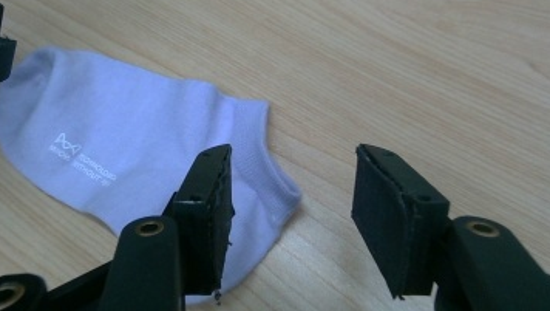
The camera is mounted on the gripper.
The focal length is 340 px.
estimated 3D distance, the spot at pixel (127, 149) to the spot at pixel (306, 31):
118 mm
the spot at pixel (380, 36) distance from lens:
187 mm
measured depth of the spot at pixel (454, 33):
184 mm
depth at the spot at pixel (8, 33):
219 mm
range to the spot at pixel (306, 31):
194 mm
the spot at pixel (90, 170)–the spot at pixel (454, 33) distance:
203 mm
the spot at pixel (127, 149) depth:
164 mm
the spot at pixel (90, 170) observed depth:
159 mm
